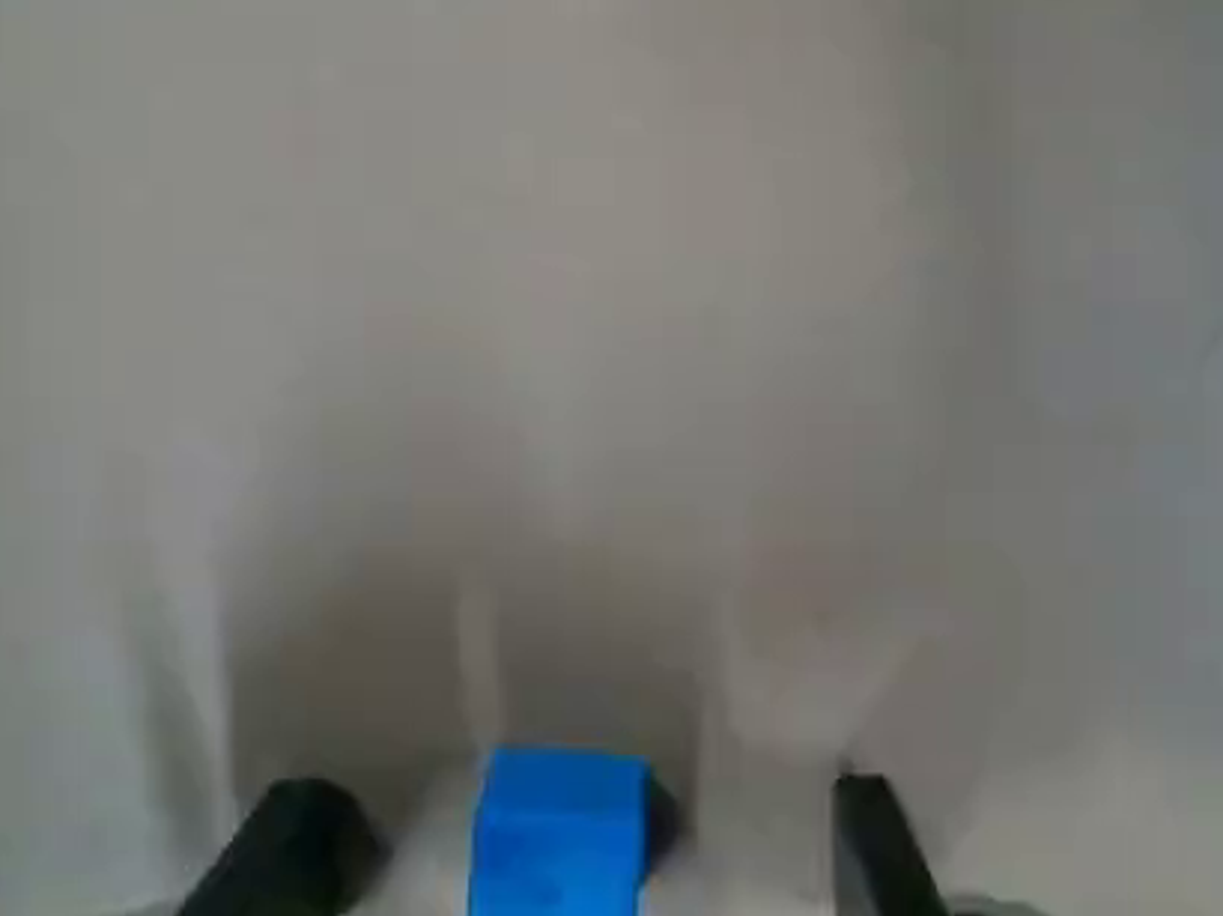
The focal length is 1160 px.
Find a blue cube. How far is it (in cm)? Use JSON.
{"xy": [559, 866], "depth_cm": 13.0}
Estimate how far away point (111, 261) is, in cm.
14.3
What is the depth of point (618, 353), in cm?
14.8
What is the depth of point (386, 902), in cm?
15.2
